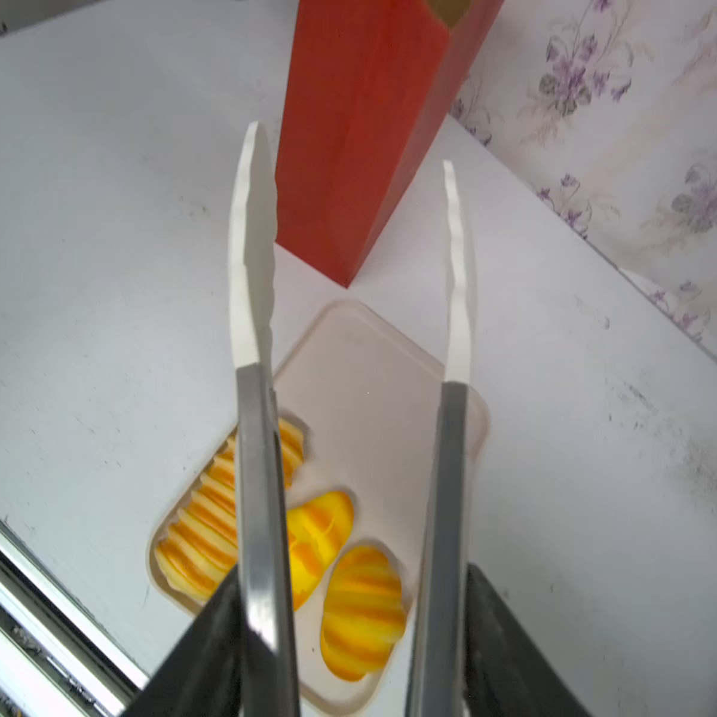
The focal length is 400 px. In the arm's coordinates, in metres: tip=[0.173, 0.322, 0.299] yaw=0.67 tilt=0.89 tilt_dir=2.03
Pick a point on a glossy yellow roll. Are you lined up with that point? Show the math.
Glossy yellow roll: at (362, 623)
Spot straight below the gripper: (265, 551)
Error right in the image ≈ 0.076 m
Error up in the image ≈ -0.045 m
Image right, in the arm's axes = (cos(yaw), sin(yaw)) = (cos(0.67), sin(0.67)) = (0.784, 0.621)
Image up, in the arm's axes = (-sin(yaw), cos(yaw)) = (-0.621, 0.784)
Move = error right × image right + error up × image up = 0.076 × (0.784, 0.621) + (-0.045) × (-0.621, 0.784) = (0.088, 0.012) m
New position = tip + move = (0.173, 0.322) + (0.088, 0.012) = (0.261, 0.334) m
Distance to move = √(0.088² + 0.012²) = 0.089 m
Lined up (within 0.02 m)? 0.089 ≥ 0.02, so no
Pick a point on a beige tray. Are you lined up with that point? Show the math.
Beige tray: at (358, 379)
Spot straight below the gripper: (265, 551)
Error right in the image ≈ 0.084 m
Error up in the image ≈ 0.158 m
Image right, in the arm's axes = (cos(yaw), sin(yaw)) = (cos(0.67), sin(0.67)) = (0.784, 0.621)
Image up, in the arm's axes = (-sin(yaw), cos(yaw)) = (-0.621, 0.784)
Move = error right × image right + error up × image up = 0.084 × (0.784, 0.621) + 0.158 × (-0.621, 0.784) = (-0.032, 0.176) m
New position = tip + move = (0.173, 0.322) + (-0.032, 0.176) = (0.141, 0.498) m
Distance to move = √((-0.032)² + 0.176²) = 0.179 m
Lined up (within 0.02 m)? 0.179 ≥ 0.02, so no
